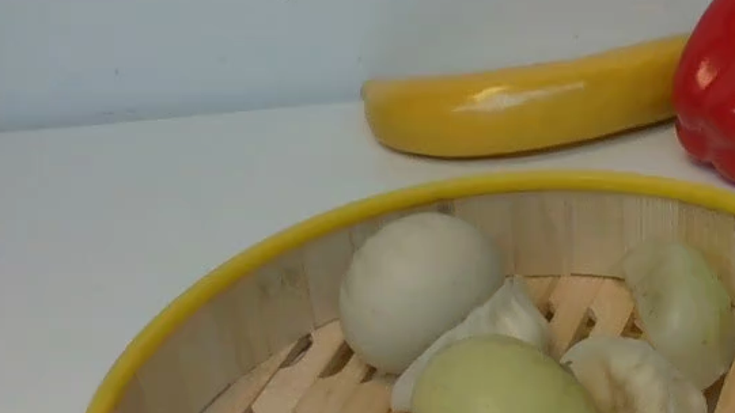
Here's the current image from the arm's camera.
Operator: Say the depth of the white bun at column 420, row 287. [cm]
Robot: Roughly 37 cm.
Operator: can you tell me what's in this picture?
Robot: a round wooden steamer-style basket with a yellow rim holds some pale, roundish food-like items, with a yellow banana-like object and a shiny red pepper-like object behind it on a white surface.
Operator: distance between the white bun at column 420, row 287 and the surface at column 132, row 219? [cm]
Robot: About 20 cm.
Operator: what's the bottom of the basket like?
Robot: it's made of light wooden slats with gaps between them.
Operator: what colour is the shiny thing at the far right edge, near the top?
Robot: bright red
